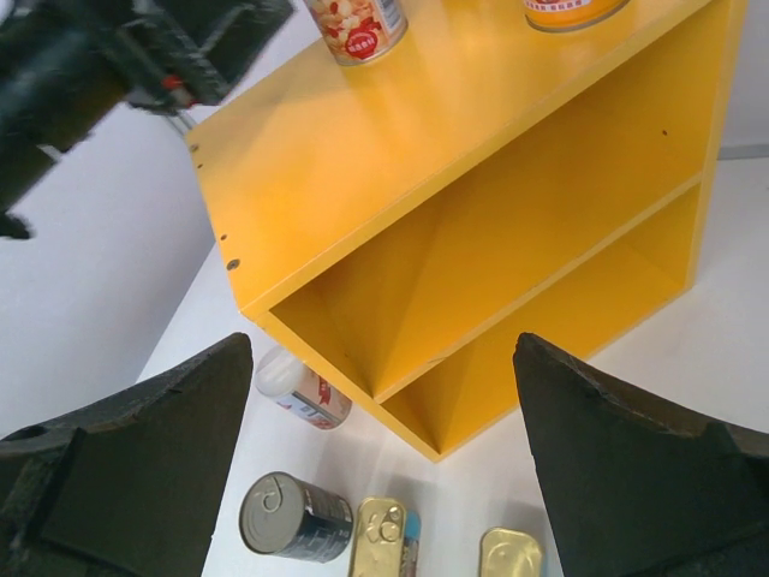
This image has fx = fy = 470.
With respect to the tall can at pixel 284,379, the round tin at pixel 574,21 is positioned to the right in the frame.
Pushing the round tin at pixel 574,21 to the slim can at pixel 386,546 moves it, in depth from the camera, farther
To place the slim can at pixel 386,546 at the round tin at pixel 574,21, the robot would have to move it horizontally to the right in the image.
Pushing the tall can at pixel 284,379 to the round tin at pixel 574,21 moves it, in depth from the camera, closer
